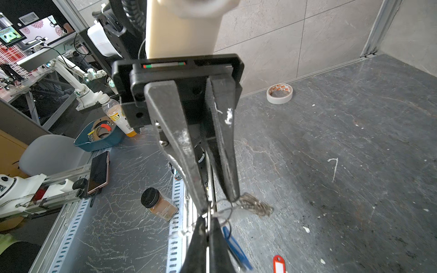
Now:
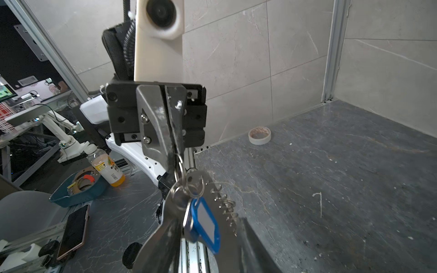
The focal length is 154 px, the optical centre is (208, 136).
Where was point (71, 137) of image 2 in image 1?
[85, 86]
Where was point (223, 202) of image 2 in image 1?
moved
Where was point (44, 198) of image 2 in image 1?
[69, 142]
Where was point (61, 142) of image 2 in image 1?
[76, 90]
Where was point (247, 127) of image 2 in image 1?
[266, 83]
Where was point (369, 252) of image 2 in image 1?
[375, 217]
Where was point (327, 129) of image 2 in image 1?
[360, 91]
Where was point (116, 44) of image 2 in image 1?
moved
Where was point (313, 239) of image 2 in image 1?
[319, 201]
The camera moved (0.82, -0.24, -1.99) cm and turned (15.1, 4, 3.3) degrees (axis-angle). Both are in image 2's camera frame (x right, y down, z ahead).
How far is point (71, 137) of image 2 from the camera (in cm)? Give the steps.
In image 1: (85, 86)
Lens distortion: small
Corrected for the turn = (85, 86) rotated by (-15.1, -4, -3.3) degrees = (71, 134)
Parallax in y = 134 - 137 = -3 px, too small to triangulate
Depth by eye ~ 107.7 cm
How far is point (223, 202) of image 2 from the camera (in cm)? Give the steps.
In image 1: it moved, so can't triangulate
Depth by eye ~ 11.2 cm
